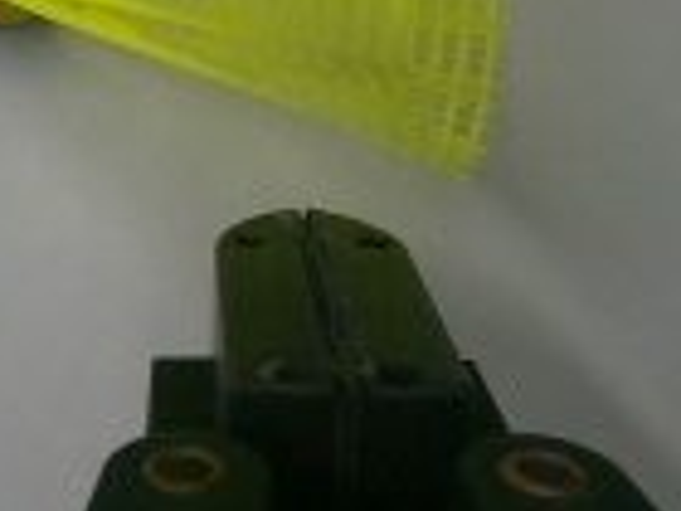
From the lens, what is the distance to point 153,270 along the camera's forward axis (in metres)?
0.13

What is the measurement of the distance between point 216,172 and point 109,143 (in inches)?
0.58

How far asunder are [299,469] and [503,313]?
56mm

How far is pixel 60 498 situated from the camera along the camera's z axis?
0.12 metres

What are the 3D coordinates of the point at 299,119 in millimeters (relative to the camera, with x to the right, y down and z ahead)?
(-6, -17, 135)

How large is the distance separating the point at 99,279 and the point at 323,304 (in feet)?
0.16

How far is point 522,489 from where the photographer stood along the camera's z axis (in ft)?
0.24

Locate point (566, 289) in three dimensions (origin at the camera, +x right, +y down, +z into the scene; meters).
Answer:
(0.026, 0.004, 0.129)

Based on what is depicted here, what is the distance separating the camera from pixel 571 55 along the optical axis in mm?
138

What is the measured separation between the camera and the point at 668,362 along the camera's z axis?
5.00 inches

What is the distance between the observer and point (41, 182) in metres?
0.13

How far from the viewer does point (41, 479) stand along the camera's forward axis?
0.12 meters

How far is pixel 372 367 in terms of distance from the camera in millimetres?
80

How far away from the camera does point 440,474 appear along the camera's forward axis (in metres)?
0.08

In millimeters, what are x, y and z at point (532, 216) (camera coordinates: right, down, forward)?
(22, -5, 132)

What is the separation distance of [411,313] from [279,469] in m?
0.02

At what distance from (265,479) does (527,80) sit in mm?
81
